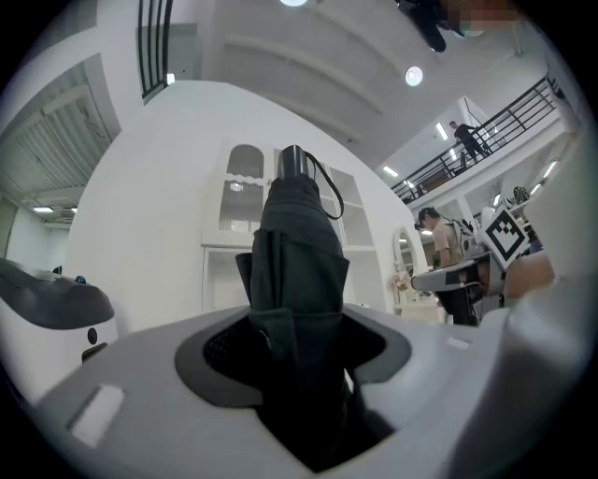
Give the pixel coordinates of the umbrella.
(x=299, y=244)
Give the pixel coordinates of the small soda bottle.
not in the image
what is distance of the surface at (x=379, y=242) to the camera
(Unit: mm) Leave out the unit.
1344
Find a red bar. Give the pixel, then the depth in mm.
no red bar visible
